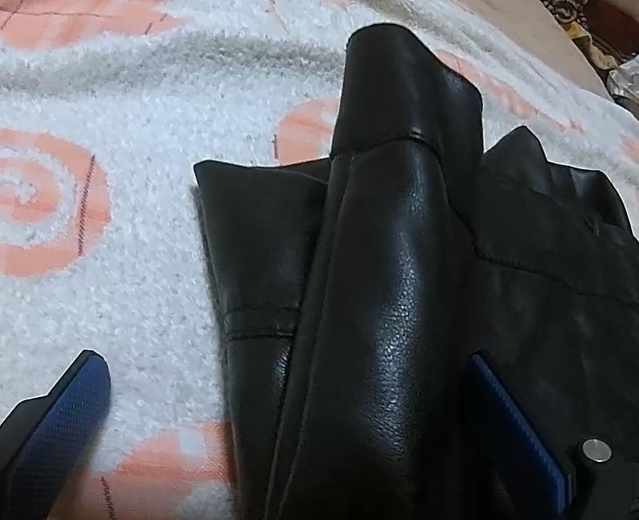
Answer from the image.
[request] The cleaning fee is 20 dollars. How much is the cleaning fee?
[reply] The cleaning fee is 20 dollars.
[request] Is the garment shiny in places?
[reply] Yes, light reflects off parts of its surface.
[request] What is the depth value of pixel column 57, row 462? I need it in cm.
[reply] 7.7 cm
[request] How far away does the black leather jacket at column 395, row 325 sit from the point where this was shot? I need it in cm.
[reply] 9.5 cm
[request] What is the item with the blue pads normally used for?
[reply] Gripping and picking up objects.
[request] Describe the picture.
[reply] A folded black leather-like garment lies on a fluffy white cloth with orange swirl patterns, with two blue-padded gripper fingers at the lower edge.
